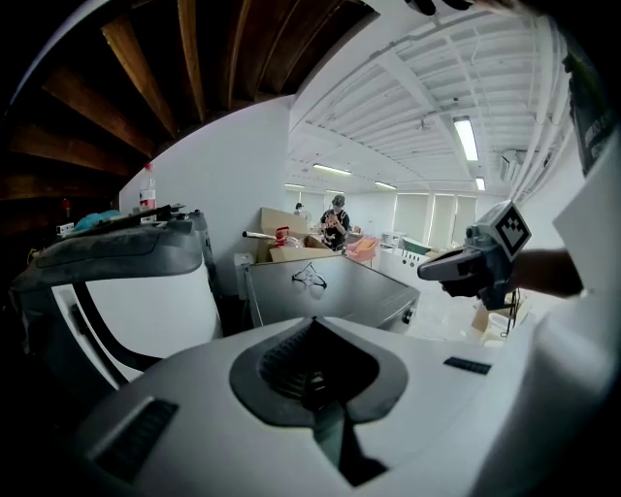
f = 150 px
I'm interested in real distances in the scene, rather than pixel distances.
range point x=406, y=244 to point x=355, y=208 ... 3.14 m
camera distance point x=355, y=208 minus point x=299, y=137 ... 4.53 m
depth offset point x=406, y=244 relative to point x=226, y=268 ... 3.60 m
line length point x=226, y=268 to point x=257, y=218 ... 0.67 m
